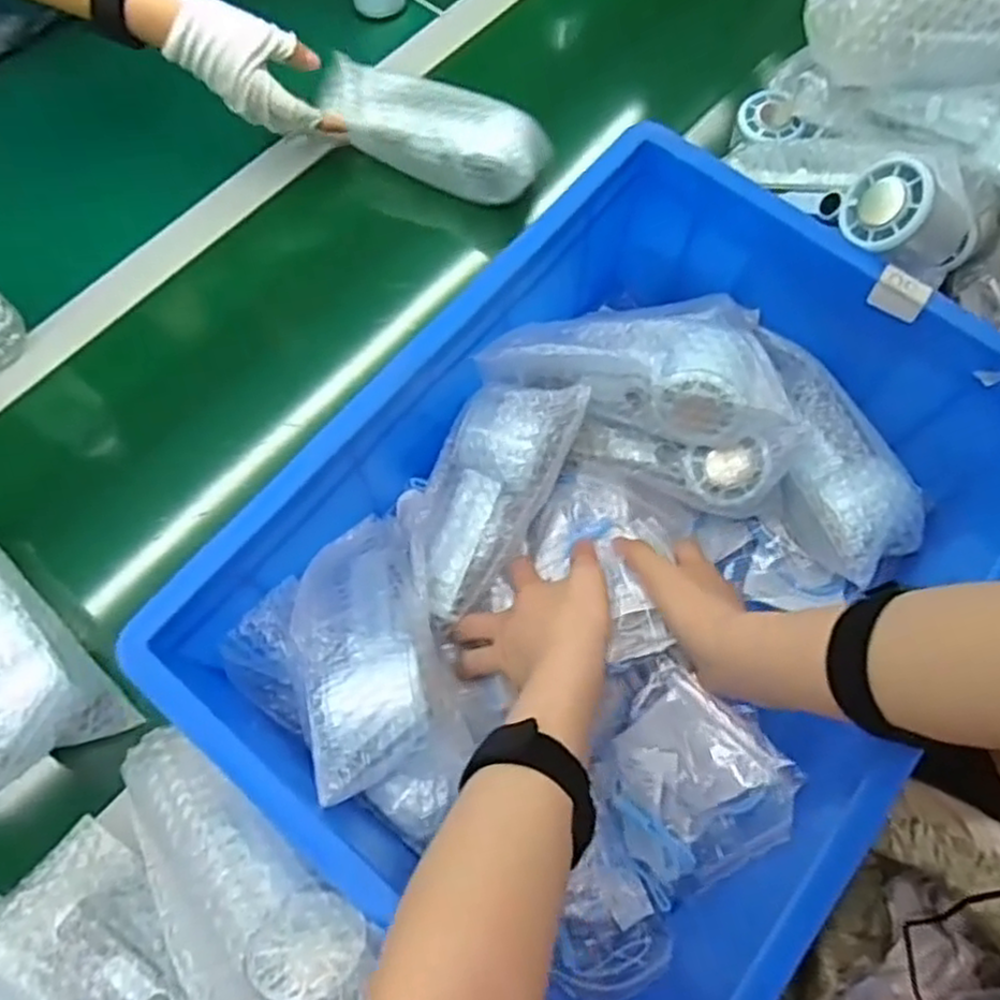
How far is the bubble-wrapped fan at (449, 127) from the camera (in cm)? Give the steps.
Opposite edges: (320, 91), (546, 166)
Actual span ≈ 21.3 cm
Span in the image = √((546 - 320)² + (166 - 91)²) = 238 px
Focal length ≈ 760 px
Depth = focal length × actual span / span in the image = 760 × 21.3 / 238 = 68.0 cm
